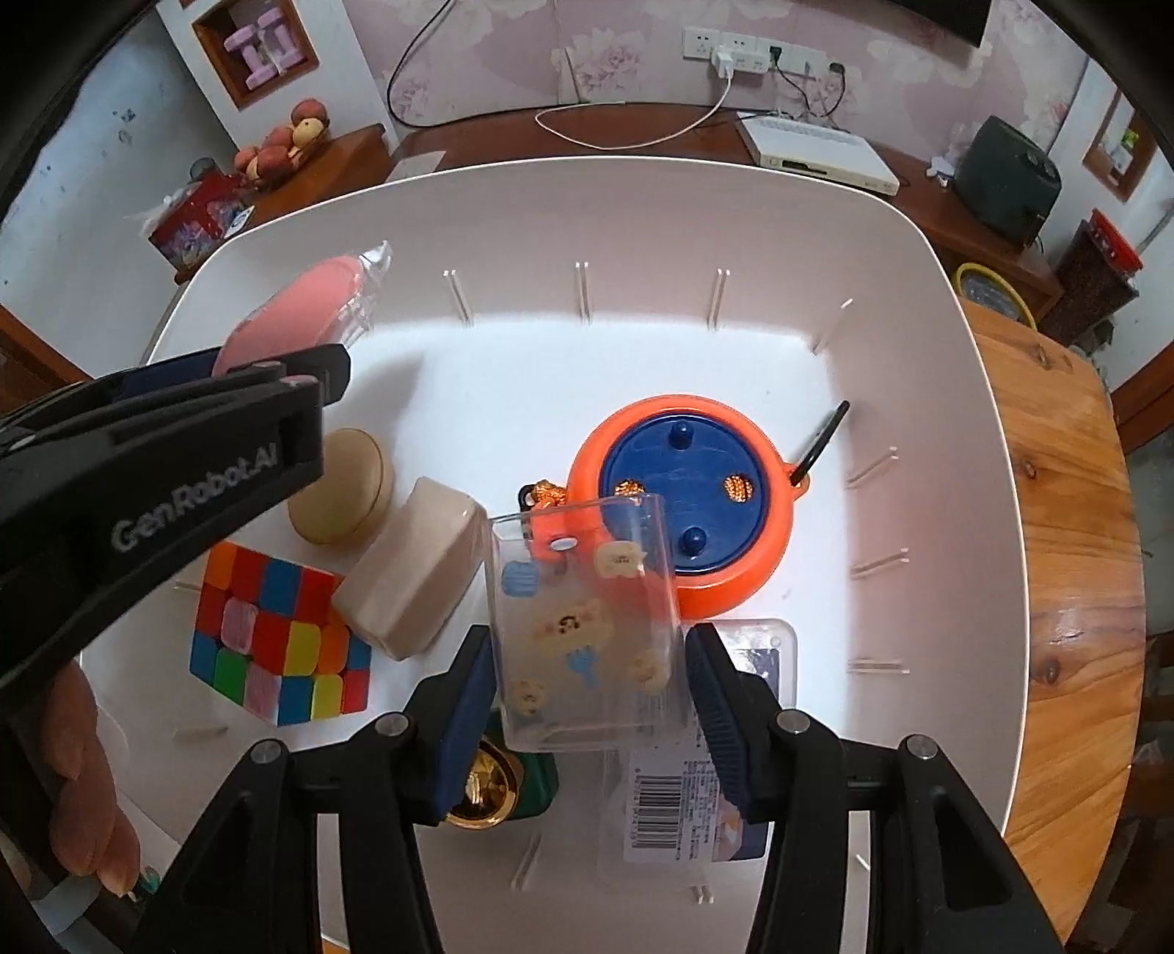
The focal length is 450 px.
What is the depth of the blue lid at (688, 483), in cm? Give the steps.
Physical size ≈ 5.1 cm
Edges: (633, 428), (750, 546)
Size in pixels = √((750 − 633)² + (546 − 428)²) = 166 px
Depth = focal length × physical size ÷ size in pixels = 450 × 5.1 ÷ 166 = 13.8 cm
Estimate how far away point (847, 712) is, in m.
0.139
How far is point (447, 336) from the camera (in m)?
0.197
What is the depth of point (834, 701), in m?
0.143
